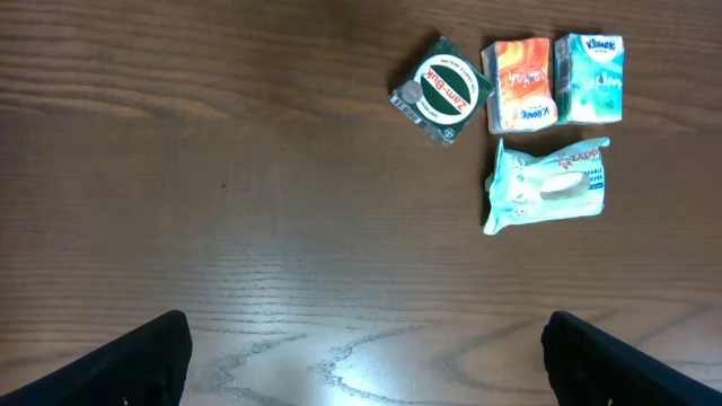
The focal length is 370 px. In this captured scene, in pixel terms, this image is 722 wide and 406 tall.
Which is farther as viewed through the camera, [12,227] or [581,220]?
[581,220]

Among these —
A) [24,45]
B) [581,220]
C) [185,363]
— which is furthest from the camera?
[581,220]

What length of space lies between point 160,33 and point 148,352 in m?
0.28

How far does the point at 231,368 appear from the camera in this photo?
30.8 cm

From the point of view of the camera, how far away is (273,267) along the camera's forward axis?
12.14 inches

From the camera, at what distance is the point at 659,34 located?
0.35 m

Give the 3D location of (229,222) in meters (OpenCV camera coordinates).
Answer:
(-0.110, 0.016, 0.301)

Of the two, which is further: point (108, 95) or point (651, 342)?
point (651, 342)

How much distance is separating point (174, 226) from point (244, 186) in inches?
2.51

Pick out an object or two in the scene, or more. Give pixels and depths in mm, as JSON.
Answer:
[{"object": "packs", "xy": [546, 185], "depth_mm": 302}]

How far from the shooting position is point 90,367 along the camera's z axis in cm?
6.8

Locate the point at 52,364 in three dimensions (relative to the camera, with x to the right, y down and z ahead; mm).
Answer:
(-246, 127, 286)

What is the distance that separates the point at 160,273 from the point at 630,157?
44.0cm

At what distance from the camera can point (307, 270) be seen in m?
0.31

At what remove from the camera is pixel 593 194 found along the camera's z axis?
0.31 metres

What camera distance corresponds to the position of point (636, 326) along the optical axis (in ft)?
1.21

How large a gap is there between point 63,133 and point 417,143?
0.28 m

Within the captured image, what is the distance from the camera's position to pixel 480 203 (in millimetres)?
333
